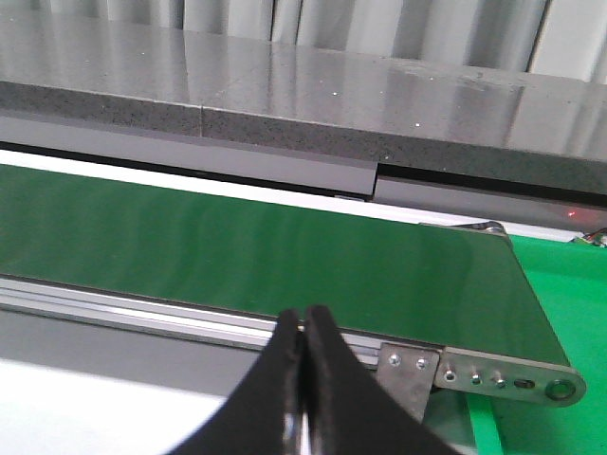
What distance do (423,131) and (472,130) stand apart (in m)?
0.073

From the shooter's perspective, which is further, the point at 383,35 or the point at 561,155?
the point at 383,35

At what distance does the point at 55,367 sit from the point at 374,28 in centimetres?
96.6

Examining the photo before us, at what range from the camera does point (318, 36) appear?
3.564 feet

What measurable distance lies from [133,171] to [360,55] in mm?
622

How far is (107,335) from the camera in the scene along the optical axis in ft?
1.163

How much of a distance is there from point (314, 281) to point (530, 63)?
982mm

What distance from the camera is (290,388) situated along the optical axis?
0.258ft

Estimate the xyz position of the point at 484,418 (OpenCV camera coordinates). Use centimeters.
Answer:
(10.9, 12.0, 27.9)

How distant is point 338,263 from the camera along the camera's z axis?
0.341 meters

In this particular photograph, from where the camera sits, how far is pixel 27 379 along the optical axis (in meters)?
0.311

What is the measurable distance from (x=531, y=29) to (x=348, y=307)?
3.248 feet

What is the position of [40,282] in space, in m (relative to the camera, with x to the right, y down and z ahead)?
(-0.161, 0.041, 0.291)

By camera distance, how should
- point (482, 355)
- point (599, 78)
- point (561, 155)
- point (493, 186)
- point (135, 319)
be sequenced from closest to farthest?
point (482, 355)
point (135, 319)
point (561, 155)
point (493, 186)
point (599, 78)

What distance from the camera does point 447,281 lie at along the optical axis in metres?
0.334

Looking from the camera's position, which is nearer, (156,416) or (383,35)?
(156,416)

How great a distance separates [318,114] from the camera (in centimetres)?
58.7

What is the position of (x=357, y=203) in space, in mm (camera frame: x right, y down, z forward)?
(72, -17, 594)

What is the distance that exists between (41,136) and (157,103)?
17.8 cm

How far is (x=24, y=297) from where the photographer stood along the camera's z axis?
0.295 meters

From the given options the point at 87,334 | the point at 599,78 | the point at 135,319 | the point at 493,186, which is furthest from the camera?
the point at 599,78

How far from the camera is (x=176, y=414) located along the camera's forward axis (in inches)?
11.78

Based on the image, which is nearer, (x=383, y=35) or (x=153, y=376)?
(x=153, y=376)
